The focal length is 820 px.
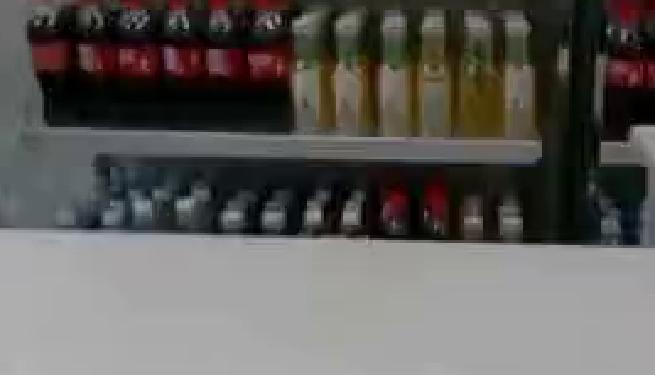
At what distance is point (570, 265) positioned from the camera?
665 millimetres

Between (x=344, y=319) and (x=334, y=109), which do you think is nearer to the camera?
(x=344, y=319)

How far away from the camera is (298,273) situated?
67.1 cm

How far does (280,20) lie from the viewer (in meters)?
1.458

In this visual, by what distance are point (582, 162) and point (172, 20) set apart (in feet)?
2.362

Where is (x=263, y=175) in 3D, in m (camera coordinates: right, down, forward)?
(-0.119, -0.021, 1.710)

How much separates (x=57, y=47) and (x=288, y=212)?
463 mm

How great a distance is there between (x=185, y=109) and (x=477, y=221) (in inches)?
21.31

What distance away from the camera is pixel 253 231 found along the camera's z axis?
156.0cm

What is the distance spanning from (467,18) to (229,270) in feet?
2.913

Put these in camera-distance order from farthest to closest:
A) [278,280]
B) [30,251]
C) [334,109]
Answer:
1. [334,109]
2. [30,251]
3. [278,280]

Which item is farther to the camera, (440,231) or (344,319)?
(440,231)

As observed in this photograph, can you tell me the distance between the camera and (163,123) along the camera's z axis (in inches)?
59.07

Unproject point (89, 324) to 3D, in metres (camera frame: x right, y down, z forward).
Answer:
(-0.159, 0.096, 0.597)

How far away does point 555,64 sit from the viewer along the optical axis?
1281mm

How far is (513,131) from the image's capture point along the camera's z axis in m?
1.400

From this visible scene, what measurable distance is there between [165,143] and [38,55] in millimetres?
251

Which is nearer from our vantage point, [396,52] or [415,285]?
[415,285]

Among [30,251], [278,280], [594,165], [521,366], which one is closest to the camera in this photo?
[521,366]

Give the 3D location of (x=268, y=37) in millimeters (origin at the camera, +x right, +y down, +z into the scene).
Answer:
(-89, -247, 1456)

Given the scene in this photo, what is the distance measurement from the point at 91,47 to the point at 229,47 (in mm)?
224

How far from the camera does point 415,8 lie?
168.9cm

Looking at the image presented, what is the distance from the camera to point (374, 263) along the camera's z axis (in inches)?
26.90
